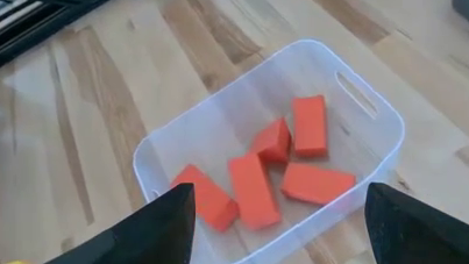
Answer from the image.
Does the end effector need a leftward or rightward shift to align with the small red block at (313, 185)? Right.
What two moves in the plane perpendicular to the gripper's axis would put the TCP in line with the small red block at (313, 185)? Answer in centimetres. Shift 4.8 centimetres to the right and 10.1 centimetres down.
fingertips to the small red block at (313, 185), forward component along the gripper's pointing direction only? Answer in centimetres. 20.0 centimetres in the pointing direction.
